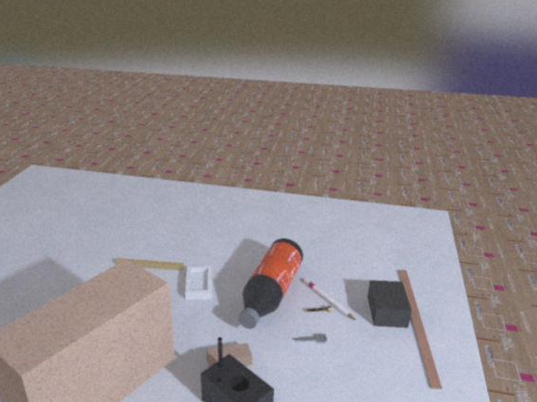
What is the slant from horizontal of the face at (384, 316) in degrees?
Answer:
~90 deg
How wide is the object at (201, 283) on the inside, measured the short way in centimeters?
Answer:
~3 cm
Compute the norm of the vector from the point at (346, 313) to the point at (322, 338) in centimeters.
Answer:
~7 cm
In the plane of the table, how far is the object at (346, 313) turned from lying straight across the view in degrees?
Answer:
~54 deg
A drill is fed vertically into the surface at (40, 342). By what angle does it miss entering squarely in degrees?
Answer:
~0 deg
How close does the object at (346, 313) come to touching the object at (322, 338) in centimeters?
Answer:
~6 cm
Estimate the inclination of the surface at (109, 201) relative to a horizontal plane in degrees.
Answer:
~0 deg
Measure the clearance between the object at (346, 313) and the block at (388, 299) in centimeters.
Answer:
~3 cm
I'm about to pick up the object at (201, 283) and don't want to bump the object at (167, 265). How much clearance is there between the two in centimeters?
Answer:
~1 cm
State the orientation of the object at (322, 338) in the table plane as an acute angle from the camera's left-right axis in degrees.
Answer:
~6 deg
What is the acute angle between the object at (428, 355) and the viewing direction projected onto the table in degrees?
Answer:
~2 deg
